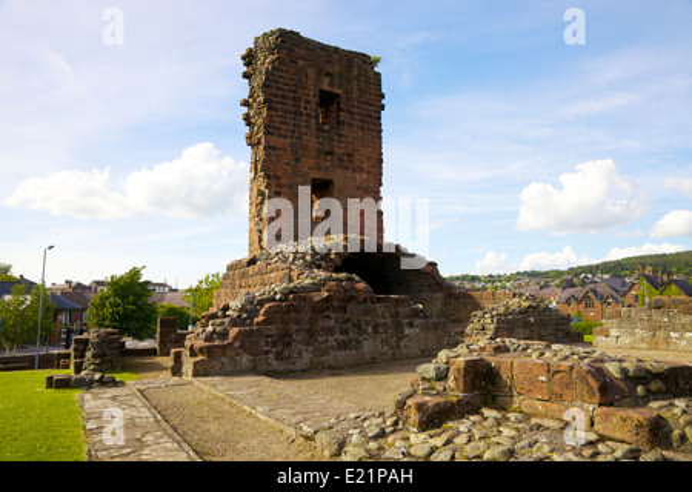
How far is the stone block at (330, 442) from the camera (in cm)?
348.8
